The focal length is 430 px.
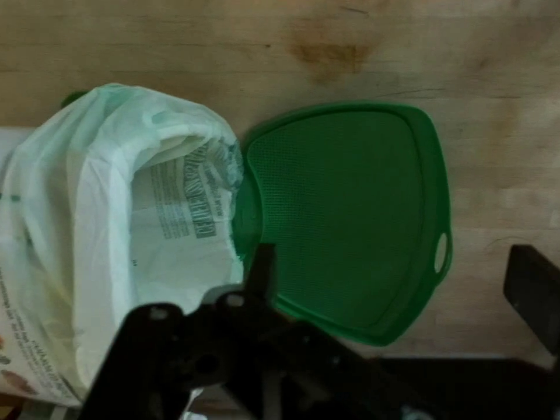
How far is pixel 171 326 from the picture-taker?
0.105 metres

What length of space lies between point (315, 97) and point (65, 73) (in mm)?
232

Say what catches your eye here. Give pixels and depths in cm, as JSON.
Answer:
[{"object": "lid", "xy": [349, 205], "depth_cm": 43.5}]

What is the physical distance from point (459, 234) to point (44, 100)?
44.3 centimetres

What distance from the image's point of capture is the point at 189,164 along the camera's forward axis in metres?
0.373

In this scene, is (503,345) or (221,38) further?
(503,345)

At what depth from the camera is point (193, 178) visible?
389mm

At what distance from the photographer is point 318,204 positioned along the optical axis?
0.441m

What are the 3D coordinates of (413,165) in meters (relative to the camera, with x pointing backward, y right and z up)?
(-0.405, 0.129, 0.043)

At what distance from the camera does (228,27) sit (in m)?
0.380

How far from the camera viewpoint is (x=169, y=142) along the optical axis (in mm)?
306

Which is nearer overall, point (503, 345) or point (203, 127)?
point (203, 127)

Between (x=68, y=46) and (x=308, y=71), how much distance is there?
0.216 metres

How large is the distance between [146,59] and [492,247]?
15.99 inches

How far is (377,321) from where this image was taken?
0.490 m

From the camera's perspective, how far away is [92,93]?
303 mm

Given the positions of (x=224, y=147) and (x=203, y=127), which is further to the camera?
(x=224, y=147)

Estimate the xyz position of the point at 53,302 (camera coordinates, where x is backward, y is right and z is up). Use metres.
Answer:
(-0.275, -0.140, -0.057)
